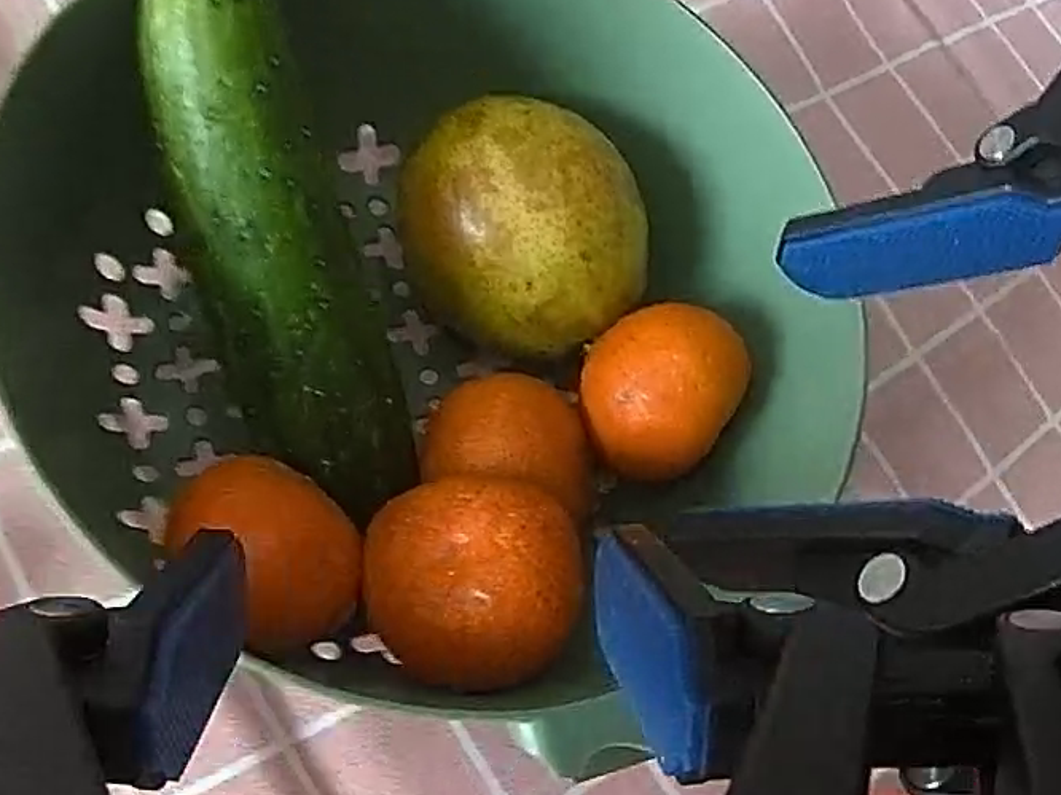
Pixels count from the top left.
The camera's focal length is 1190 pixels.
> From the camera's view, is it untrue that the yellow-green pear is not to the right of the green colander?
no
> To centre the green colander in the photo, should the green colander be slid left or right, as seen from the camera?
left
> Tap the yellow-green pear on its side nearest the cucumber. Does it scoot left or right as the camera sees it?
right
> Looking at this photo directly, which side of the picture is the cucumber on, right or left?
left
